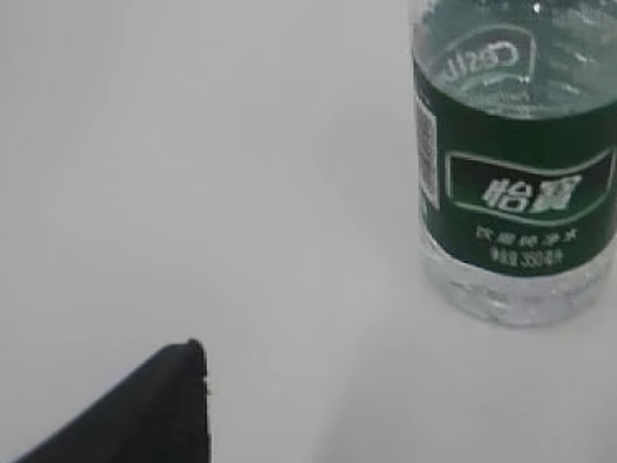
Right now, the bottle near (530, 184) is 8.2 centimetres from the gripper tips.
